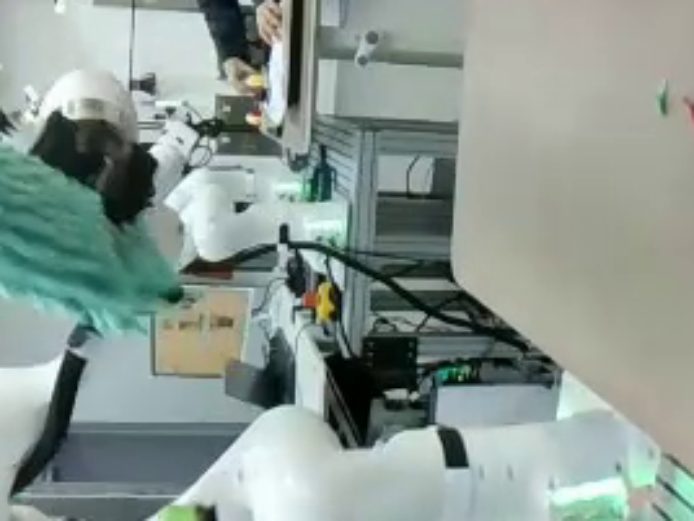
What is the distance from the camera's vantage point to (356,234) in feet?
7.26

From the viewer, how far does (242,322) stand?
317.4 cm

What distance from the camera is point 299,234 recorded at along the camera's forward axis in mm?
2308

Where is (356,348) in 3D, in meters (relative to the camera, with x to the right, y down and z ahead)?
(0.022, 0.213, 2.274)

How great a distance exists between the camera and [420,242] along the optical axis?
2267 millimetres

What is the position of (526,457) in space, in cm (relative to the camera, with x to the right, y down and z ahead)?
(17.8, 19.6, 91.2)

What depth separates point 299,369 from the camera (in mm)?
2604

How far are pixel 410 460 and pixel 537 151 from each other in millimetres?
312

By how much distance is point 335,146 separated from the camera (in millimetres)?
2430

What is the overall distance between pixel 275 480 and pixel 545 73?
0.44 metres

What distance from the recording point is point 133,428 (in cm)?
581.7

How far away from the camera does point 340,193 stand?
2342 mm

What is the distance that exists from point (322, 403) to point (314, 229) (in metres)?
0.43

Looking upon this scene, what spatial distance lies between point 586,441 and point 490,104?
362 millimetres

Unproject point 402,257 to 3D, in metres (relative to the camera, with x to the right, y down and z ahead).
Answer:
(0.132, -0.006, 2.231)

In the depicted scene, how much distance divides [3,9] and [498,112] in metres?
5.37

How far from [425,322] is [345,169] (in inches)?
17.09

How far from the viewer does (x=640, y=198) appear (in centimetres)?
66.1
